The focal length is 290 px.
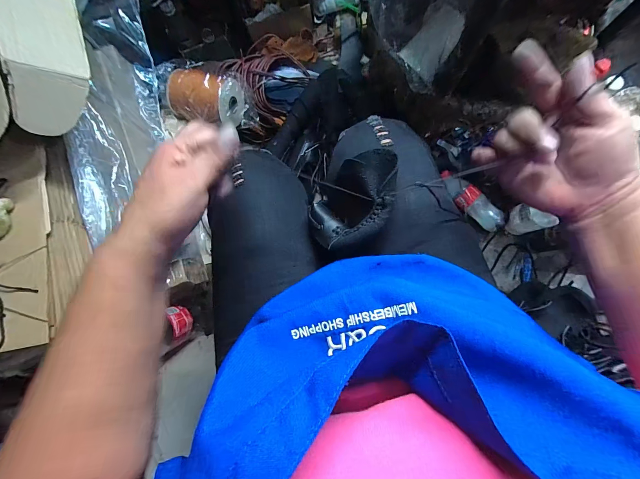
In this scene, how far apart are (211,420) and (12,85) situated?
0.360 meters

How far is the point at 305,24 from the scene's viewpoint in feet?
2.522

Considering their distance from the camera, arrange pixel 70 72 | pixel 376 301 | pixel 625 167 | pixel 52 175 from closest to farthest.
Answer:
1. pixel 376 301
2. pixel 625 167
3. pixel 70 72
4. pixel 52 175

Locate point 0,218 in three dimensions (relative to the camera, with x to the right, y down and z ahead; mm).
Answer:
(-343, -23, 316)

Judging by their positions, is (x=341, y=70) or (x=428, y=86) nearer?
(x=428, y=86)

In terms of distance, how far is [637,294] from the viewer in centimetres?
22.8

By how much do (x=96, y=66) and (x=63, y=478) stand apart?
589 millimetres

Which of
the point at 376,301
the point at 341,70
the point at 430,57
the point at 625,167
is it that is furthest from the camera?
the point at 341,70

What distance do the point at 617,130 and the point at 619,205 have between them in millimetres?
58

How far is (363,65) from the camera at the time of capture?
2.374ft

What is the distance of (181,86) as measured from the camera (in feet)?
2.079

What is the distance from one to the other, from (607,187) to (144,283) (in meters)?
0.368

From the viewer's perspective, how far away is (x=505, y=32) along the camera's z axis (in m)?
0.448

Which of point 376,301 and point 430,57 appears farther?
point 430,57

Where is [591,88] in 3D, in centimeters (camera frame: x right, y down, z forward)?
(20.1, -11.2, 21.8)

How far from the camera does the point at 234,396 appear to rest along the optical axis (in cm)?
15.7

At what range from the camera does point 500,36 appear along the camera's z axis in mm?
453

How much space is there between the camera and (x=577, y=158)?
9.45 inches

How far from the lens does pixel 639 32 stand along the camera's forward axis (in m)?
0.716

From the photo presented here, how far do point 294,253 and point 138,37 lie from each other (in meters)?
0.480

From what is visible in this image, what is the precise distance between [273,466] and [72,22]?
45.5 centimetres

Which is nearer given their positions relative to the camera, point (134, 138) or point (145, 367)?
point (145, 367)

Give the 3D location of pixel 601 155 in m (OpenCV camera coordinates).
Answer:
(0.219, -0.065, 0.229)
